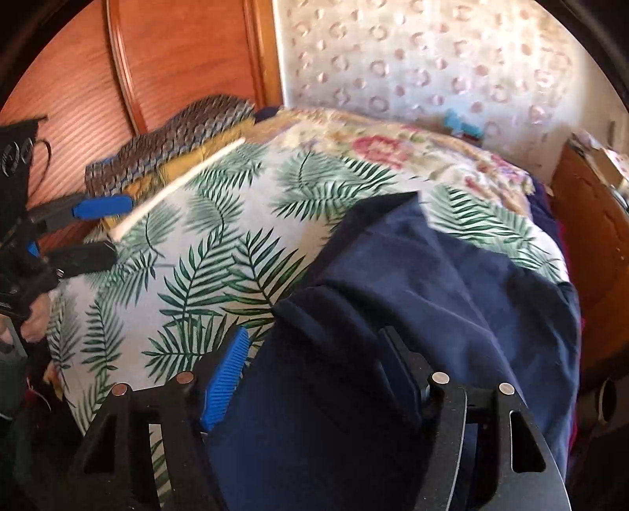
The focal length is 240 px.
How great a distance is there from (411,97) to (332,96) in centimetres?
63.7

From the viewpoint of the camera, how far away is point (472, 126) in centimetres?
126.2

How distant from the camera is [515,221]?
0.225 metres

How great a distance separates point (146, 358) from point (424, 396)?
0.167 meters

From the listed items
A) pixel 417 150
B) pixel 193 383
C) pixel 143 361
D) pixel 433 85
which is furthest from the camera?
pixel 433 85

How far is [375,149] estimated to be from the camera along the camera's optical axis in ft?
3.039

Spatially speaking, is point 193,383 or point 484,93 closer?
point 193,383

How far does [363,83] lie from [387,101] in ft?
0.755

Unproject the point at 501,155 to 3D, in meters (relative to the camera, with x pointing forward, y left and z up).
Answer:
(1.264, -1.398, 0.836)

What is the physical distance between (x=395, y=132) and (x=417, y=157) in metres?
0.232

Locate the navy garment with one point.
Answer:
(433, 295)

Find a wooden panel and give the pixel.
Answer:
[122,77]

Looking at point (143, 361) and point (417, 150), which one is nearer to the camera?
point (143, 361)

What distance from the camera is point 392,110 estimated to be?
1.500 meters

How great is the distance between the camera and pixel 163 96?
0.559 m

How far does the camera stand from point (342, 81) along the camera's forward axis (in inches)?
58.43

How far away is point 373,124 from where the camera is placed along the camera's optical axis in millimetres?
1062

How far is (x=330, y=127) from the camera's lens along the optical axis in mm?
1068

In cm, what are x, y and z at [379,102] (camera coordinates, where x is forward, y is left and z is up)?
(149.7, -49.7, 125.9)
